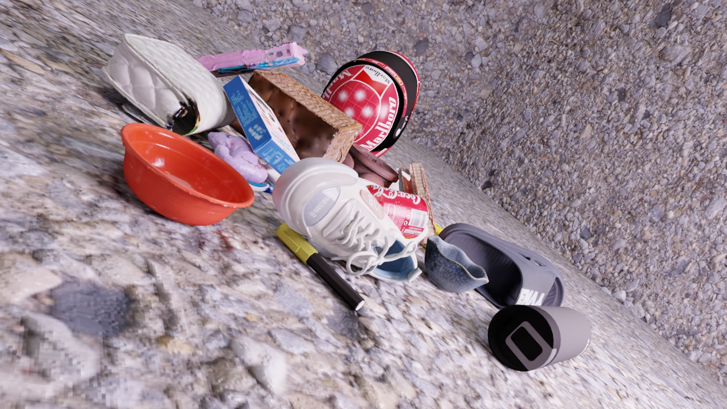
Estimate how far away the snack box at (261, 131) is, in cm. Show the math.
Edge pixels: (234, 78), (285, 170)
Actual size across the line of sight ≈ 15.0 cm
Size in the image = √((285 − 234)² + (170 − 78)²) = 105 px
Focal length ≈ 520 px
Depth = focal length × actual size ÷ size in the image = 520 × 15.0 ÷ 105 = 74.3 cm
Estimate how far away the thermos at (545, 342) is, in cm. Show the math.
Edge pixels: (487, 336), (591, 336)
Actual size across the line of sight ≈ 14.8 cm
Size in the image = 591 − 487 = 104 px
Depth = focal length × actual size ÷ size in the image = 520 × 14.8 ÷ 104 = 74.0 cm
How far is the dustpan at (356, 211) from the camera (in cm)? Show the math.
Edge pixels: (274, 185), (418, 246)
Actual size across the line of sight ≈ 24.1 cm
Size in the image = √((418 − 274)² + (246 − 185)²) = 156 px
Depth = focal length × actual size ÷ size in the image = 520 × 24.1 ÷ 156 = 80.3 cm
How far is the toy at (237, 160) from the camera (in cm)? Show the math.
Edge pixels: (210, 132), (266, 179)
Actual size across the line of sight ≈ 9.5 cm
Size in the image = √((266 − 210)² + (179 − 132)²) = 73 px
Depth = focal length × actual size ÷ size in the image = 520 × 9.5 ÷ 73 = 67.7 cm
